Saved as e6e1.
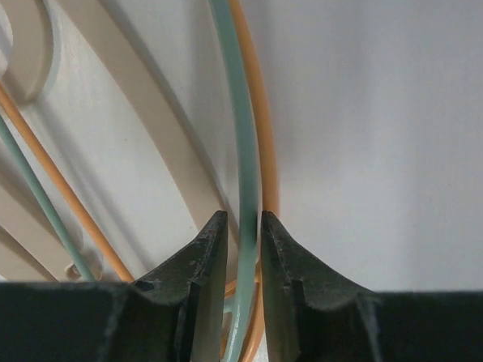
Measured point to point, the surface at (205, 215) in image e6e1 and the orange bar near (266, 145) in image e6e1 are 4.4 cm apart.
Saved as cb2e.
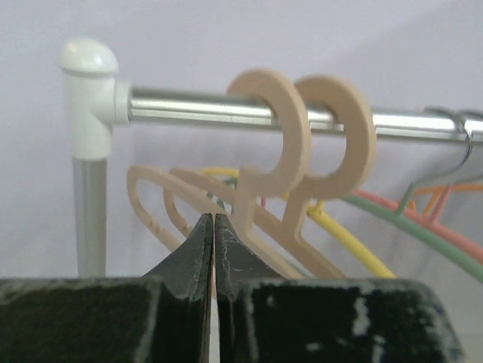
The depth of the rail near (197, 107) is 18.8 cm.
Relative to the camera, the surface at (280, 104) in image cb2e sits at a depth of 18.2 cm.
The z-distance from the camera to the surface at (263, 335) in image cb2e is 3.2 cm.
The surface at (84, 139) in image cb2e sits 18.0 cm from the camera.
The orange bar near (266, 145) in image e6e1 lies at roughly 15.5 cm from the camera.
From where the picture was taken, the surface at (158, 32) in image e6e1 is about 15.9 cm away.
